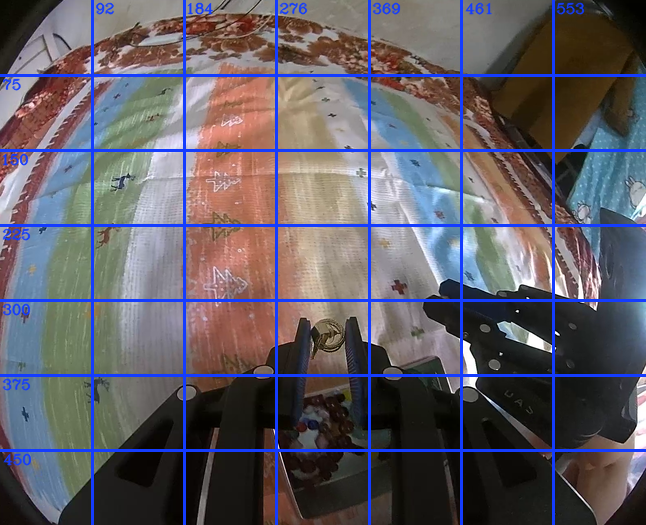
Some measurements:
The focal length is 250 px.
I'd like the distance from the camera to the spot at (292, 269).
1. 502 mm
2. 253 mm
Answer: 2
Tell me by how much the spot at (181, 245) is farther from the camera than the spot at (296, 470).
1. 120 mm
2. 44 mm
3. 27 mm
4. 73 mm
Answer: 4
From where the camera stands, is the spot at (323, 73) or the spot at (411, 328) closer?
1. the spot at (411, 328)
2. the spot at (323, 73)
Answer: 1
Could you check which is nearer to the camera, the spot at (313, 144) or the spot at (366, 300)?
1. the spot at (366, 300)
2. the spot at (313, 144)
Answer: 1
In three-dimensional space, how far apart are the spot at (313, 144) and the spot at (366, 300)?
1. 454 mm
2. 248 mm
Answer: 2
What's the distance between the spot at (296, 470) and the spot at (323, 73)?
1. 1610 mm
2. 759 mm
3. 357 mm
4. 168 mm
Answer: 2
